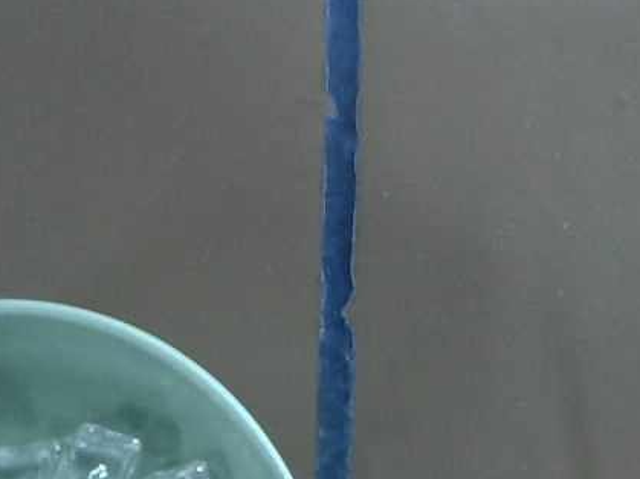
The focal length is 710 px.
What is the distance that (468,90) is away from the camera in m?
0.208

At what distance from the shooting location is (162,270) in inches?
7.96

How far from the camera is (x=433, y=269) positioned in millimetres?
205

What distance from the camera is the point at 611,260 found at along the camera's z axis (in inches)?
8.13

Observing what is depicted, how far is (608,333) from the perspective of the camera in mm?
206

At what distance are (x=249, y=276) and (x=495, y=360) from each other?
73mm

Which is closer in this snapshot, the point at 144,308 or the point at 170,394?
the point at 170,394

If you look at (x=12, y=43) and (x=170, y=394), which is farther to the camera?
(x=12, y=43)

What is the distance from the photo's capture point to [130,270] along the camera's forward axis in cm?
20.2

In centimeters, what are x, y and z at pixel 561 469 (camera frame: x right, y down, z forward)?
(6.6, 6.3, 20.3)

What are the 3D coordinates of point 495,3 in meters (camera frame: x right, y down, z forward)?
(0.051, -0.069, 0.209)

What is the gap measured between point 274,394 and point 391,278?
4.7cm

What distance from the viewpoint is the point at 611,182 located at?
0.208m

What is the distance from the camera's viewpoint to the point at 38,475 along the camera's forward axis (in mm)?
185

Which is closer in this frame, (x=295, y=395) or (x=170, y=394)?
(x=170, y=394)

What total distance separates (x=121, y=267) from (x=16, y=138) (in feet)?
0.166

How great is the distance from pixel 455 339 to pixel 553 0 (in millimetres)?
102

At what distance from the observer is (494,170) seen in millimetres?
207

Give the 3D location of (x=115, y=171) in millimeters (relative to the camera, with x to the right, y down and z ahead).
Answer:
(-60, -20, 203)

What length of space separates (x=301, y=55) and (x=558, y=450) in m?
0.133

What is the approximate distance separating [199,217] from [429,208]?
0.067 m
